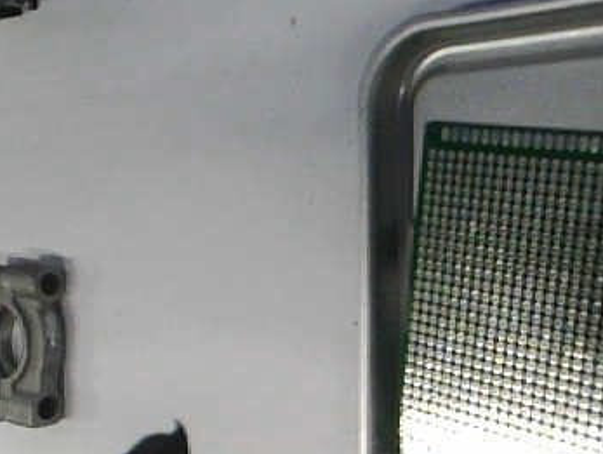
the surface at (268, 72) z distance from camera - 23 centimeters.
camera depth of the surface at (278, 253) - 23 centimeters.
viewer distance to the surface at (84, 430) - 29 centimeters.
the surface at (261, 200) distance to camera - 23 centimeters.
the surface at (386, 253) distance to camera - 20 centimeters.
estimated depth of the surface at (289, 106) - 23 centimeters.
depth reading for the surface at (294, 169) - 23 centimeters.
